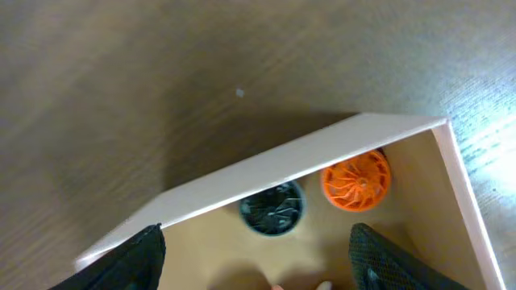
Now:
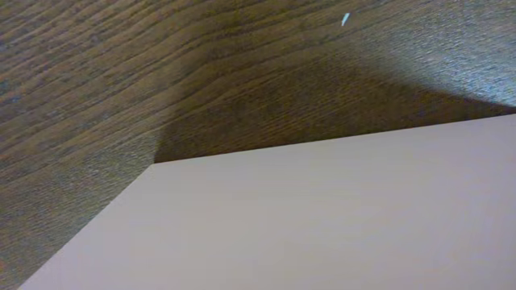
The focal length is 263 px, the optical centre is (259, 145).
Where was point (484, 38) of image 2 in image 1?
[317, 82]
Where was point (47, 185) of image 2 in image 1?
[112, 213]
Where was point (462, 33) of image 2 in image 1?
[303, 83]
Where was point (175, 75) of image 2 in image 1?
[163, 141]
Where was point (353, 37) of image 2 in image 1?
[246, 100]
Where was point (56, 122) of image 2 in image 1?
[111, 178]
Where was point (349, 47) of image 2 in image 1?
[245, 106]
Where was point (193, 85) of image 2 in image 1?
[172, 144]
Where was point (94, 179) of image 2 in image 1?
[134, 205]
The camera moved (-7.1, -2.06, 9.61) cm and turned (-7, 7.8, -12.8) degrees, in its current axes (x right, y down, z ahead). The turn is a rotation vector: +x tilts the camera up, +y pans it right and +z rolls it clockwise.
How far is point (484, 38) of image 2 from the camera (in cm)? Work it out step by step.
Same point in image 1: (317, 82)
Lens distortion: small
Corrected for the turn = (317, 82) rotated by (7, -7.8, 12.8) degrees = (298, 60)
Parallax in x = 298 - 484 = -186 px
Pixels from centre = 298 - 259 = 39 px
Depth = (focal length * move right - pixels from centre * move ahead) / parallax = (263 * (-7.1) - 39 * 9.61) / (-186) = (-1867.3 - 374.79) / (-186) = -2242.09 / (-186) = 12.1 cm
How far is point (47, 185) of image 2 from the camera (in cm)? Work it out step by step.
Same point in image 1: (112, 213)
Lens distortion: small
Corrected for the turn = (112, 213) rotated by (7, -7.8, 12.8) degrees = (55, 144)
Parallax in y = 144 - 185 = -41 px
Pixels from centre = 144 - 145 = -1 px
Depth = (focal length * move down - pixels from centre * move ahead) / parallax = (263 * (-2.06) - (-1) * 9.61) / (-41) = (-541.78 - (-9.61)) / (-41) = -532.17 / (-41) = 13.0 cm
